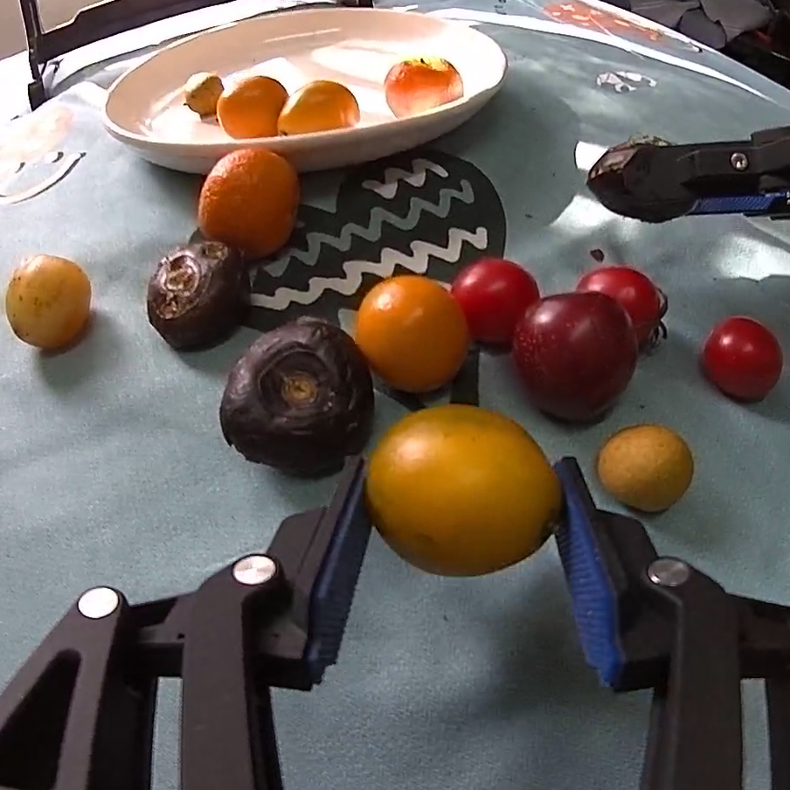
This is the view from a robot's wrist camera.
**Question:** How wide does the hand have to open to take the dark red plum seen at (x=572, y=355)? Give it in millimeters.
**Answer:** 38 mm.

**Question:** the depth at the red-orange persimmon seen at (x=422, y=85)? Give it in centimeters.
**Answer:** 26.5 cm.

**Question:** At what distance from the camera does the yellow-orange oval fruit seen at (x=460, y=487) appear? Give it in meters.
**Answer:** 0.098 m.

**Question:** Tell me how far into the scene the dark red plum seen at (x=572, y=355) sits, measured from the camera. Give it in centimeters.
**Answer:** 15.2 cm.

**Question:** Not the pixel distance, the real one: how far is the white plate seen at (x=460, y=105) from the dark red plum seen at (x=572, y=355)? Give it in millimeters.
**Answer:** 155 mm.

